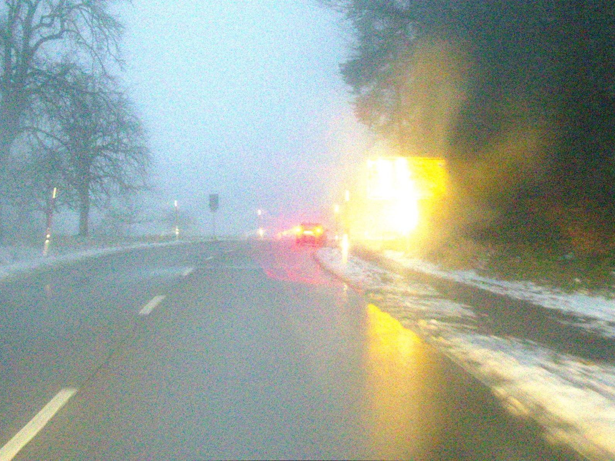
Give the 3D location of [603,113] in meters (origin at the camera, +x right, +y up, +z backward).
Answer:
(6.37, 2.50, -28.44)

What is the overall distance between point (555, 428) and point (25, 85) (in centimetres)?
4696

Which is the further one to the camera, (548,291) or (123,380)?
(548,291)

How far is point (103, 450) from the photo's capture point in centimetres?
832

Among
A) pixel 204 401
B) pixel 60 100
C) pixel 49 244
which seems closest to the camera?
pixel 204 401

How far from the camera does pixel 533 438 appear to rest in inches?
363

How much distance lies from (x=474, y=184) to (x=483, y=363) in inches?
1639

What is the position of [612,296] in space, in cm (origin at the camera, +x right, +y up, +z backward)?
(560, -121, -2426)

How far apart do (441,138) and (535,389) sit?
145ft

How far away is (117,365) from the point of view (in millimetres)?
12661

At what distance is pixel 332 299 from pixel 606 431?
4646 centimetres

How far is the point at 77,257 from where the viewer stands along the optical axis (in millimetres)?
38480

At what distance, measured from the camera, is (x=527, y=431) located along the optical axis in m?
9.18

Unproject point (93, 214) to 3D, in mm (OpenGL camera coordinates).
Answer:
(-6250, 478, -38491)

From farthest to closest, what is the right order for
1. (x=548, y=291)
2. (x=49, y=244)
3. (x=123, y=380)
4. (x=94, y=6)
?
(x=94, y=6) > (x=49, y=244) > (x=548, y=291) > (x=123, y=380)

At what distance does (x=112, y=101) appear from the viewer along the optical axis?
56019mm

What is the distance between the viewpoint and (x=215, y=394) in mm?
10822

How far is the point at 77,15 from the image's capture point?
56215mm

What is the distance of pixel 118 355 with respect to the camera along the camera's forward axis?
13.4 metres

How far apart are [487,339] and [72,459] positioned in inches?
346

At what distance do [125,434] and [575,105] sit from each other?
2187 centimetres

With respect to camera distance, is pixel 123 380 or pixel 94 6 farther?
pixel 94 6

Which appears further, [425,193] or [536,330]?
[425,193]
